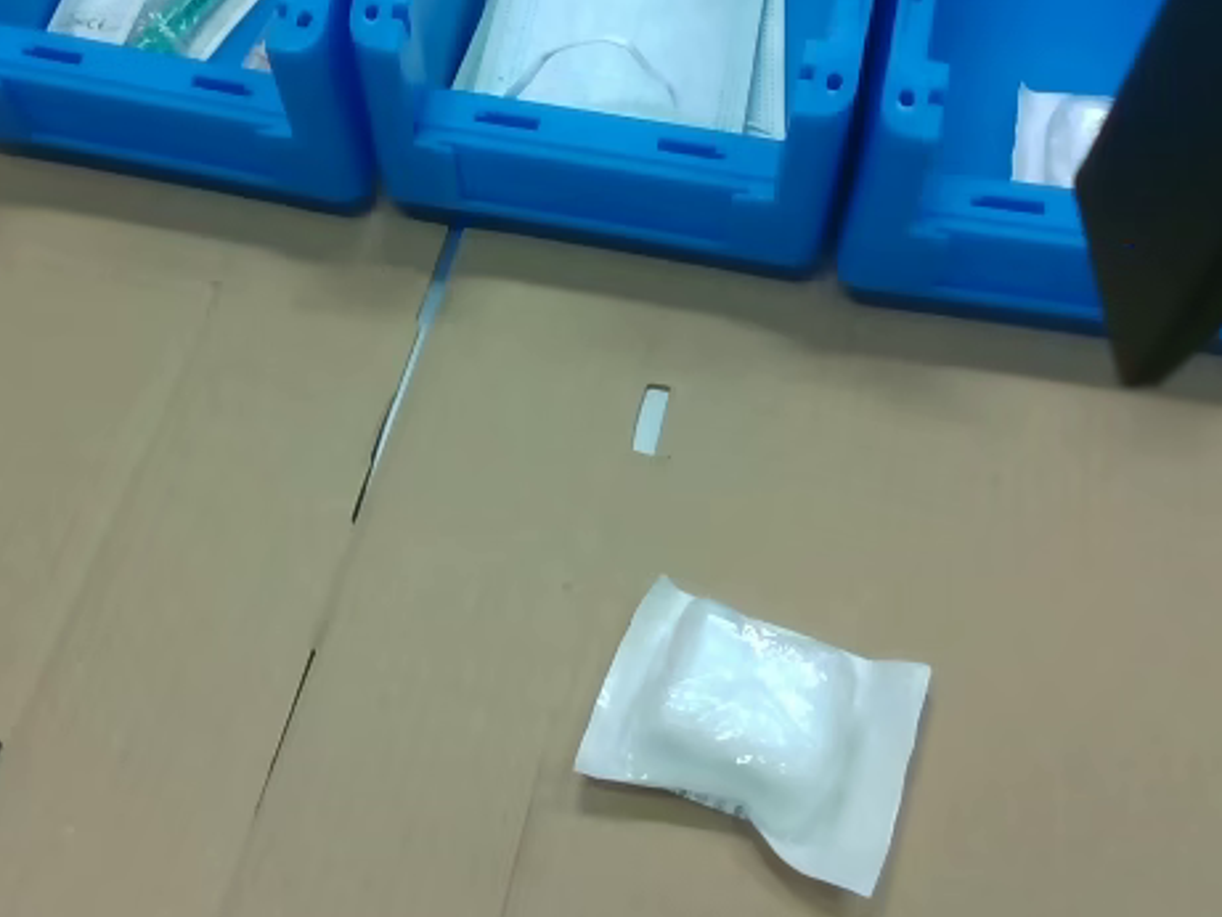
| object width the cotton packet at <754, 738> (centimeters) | 5 |
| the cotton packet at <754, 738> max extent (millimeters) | 85 |
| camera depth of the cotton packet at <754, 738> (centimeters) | 43 |
